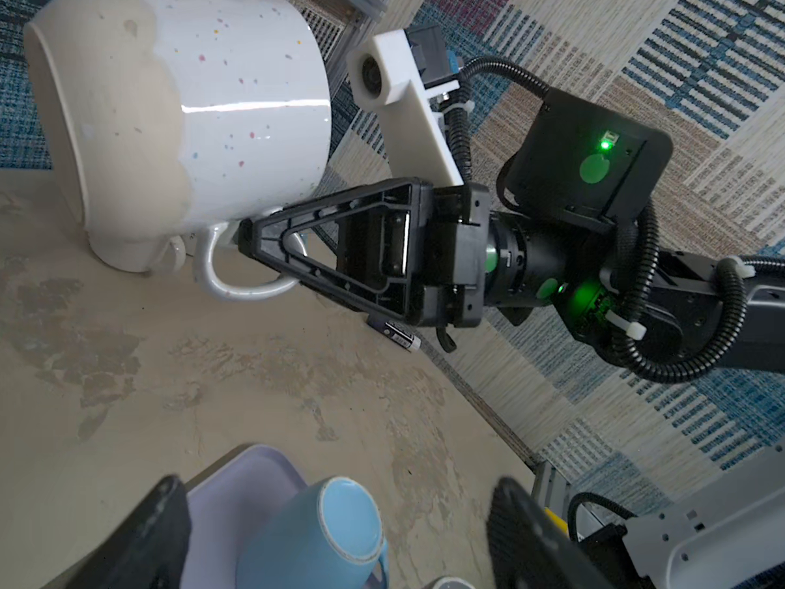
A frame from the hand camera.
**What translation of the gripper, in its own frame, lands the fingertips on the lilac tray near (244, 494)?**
The hand-frame displacement from the fingertips to the lilac tray near (244, 494) is 3.4 inches left, 10.8 inches down and 8.0 inches forward.

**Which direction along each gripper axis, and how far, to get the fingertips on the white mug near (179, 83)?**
2.1 inches left, 2.7 inches up and 3.6 inches forward to reach the white mug near (179, 83).

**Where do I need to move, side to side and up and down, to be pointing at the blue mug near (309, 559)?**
That's 0.8 inches left and 8.7 inches down.

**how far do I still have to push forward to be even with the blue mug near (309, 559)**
4.6 inches forward.

